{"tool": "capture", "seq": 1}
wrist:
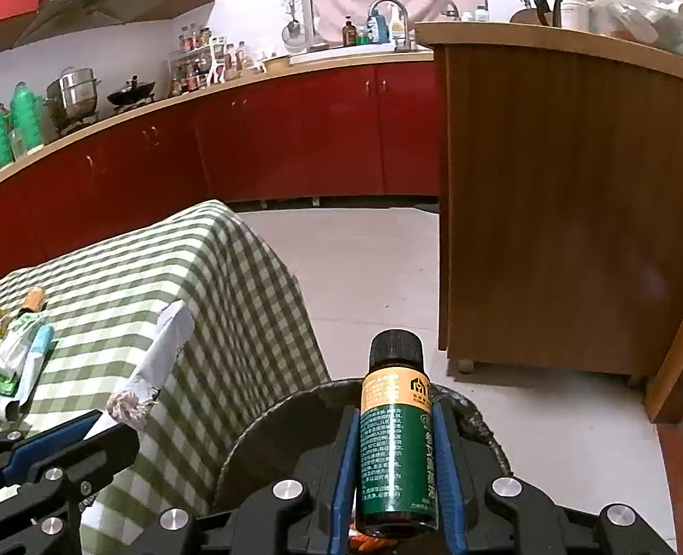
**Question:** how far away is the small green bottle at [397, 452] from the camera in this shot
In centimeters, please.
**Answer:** Depth: 9 centimetres.

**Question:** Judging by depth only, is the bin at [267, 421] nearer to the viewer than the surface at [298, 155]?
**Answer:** Yes.

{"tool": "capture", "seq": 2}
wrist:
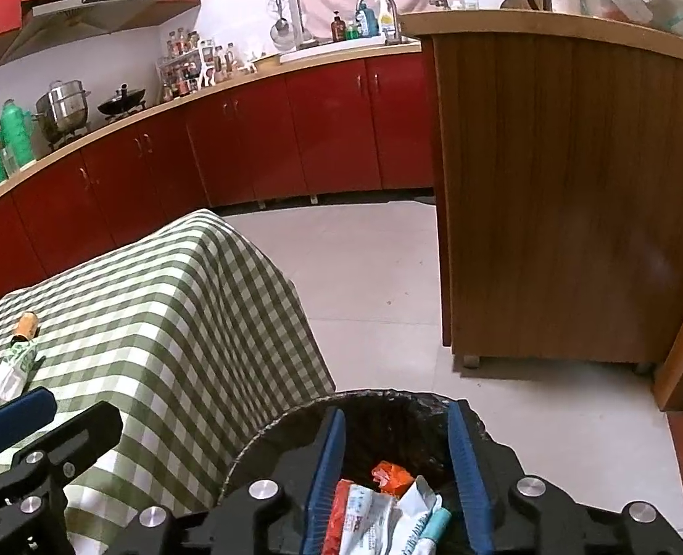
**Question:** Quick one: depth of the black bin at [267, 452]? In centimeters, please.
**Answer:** I'd say 29 centimetres.

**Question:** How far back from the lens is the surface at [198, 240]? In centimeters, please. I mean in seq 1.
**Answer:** Estimated at 38 centimetres.

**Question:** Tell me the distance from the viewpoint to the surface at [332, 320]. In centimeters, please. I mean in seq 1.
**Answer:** Maybe 118 centimetres.

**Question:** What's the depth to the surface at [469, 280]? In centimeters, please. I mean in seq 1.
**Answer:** About 72 centimetres from the camera.

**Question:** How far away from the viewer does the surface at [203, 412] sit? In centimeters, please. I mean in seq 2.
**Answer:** It's about 29 centimetres away.

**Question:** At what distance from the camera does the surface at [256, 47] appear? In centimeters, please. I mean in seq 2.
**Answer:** Approximately 203 centimetres.

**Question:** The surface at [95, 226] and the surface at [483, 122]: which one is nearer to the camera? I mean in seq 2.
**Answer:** The surface at [483, 122].

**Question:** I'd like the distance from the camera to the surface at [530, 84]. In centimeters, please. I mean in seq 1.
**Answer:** Depth: 49 centimetres.

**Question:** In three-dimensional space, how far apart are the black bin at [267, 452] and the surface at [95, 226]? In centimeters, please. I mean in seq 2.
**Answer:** My estimate is 155 centimetres.

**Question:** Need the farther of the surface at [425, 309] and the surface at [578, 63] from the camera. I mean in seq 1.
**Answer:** The surface at [425, 309], it's more distant.

